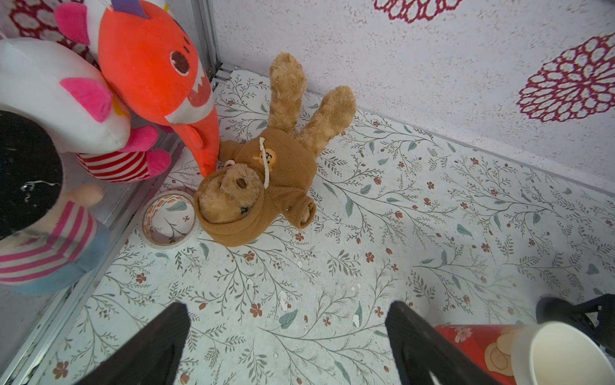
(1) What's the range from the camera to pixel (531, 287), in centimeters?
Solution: The camera is 37.4 centimeters from pixel (531, 287).
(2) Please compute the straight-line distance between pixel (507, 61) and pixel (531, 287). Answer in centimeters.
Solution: Approximately 37.5 centimeters.
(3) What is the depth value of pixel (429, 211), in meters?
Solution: I'd say 0.414 meters.
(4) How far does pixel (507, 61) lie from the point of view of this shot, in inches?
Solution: Roughly 15.1 inches from the viewpoint.
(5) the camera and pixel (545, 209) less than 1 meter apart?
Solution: yes
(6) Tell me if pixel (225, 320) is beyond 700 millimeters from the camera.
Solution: no
